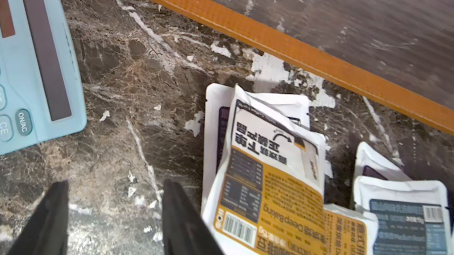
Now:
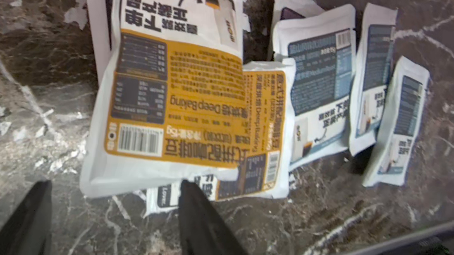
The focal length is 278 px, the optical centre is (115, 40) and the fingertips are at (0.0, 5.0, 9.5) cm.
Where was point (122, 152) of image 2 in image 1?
[225, 232]
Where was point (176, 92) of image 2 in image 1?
[268, 203]
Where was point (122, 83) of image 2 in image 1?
[230, 183]
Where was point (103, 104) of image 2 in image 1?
[216, 193]
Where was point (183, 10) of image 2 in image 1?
[276, 144]
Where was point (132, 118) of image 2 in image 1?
[235, 210]
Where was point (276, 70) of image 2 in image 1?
[357, 220]
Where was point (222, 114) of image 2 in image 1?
[304, 233]
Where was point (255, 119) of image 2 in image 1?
out of view
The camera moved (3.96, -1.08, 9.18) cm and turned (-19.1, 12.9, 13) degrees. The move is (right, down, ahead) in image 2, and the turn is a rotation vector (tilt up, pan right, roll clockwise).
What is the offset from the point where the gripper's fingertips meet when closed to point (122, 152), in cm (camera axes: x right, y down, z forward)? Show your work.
In image 1: (225, 232)
Lens distortion: small, but non-square pixels can throw off triangulation
Depth ≈ 12.2 cm
Right of the camera ≈ 0.3 cm
Down from the camera ≈ 4.6 cm
From the fingertips = (right, down, depth) − fingertips = (0.3, 4.6, 12.2) − (0.0, 5.0, 9.5) = (0.3, -0.4, 2.7) cm
Would closing now pinch that exact spot? no
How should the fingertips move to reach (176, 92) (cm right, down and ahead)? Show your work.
In image 1: (268, 203)
Lens distortion: small, but non-square pixels can throw off triangulation
Depth ≈ 13.4 cm
Right of the camera = (x − centre x) × depth / focal length = (176 − 115) × 13.4 / 278 = 2.9 cm
Down from the camera = (y − centre y) × depth / focal length = (92 − 40) × 13.4 / 278 = 2.5 cm
From the fingertips = (right, down, depth) − fingertips = (2.9, 2.5, 13.4) − (0.0, 5.0, 9.5) = (2.9, -2.5, 3.9) cm
Would closing now pinch that exact spot? no
